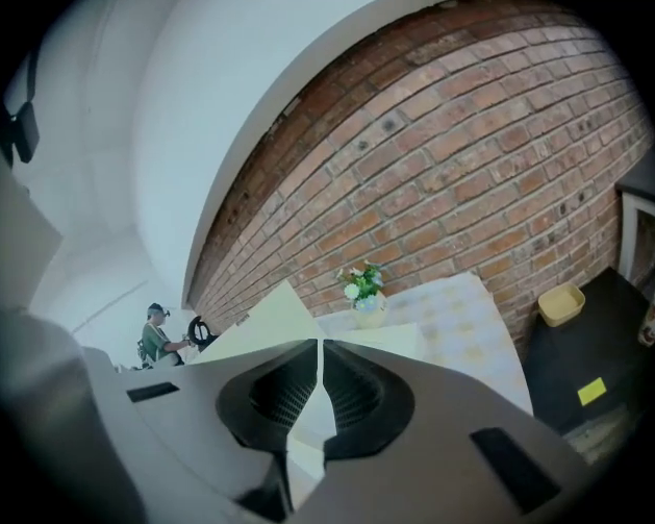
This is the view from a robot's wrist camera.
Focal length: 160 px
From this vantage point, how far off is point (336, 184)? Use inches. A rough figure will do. Estimated at 17 inches.
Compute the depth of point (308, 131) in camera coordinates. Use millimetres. It's 386 millimetres away.
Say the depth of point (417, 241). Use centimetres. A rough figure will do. Somewhere near 41 centimetres.
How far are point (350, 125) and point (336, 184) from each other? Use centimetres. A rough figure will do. Close to 17 centimetres.
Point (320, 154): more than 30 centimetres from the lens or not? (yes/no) Yes
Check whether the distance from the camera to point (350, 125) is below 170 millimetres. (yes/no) No
